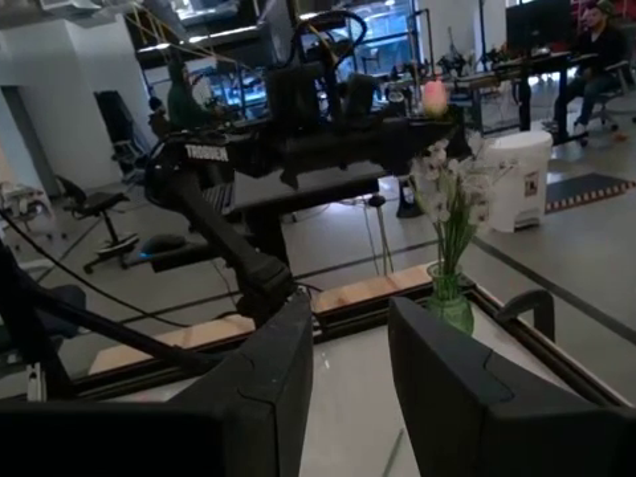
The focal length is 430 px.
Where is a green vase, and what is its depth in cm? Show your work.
Pixel: (448, 305)
Edges: (428, 299), (467, 299)
Size in pixels = 467 - 428 = 39 px
True size ≈ 5.6 cm
Distance = focal length × true size / size in pixels = 430 × 5.6 / 39 = 61.7 cm
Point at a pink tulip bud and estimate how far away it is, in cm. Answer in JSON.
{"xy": [439, 101], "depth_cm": 53.4}
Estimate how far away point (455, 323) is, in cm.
64.0
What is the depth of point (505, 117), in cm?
492.7
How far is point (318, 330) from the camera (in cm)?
77.0
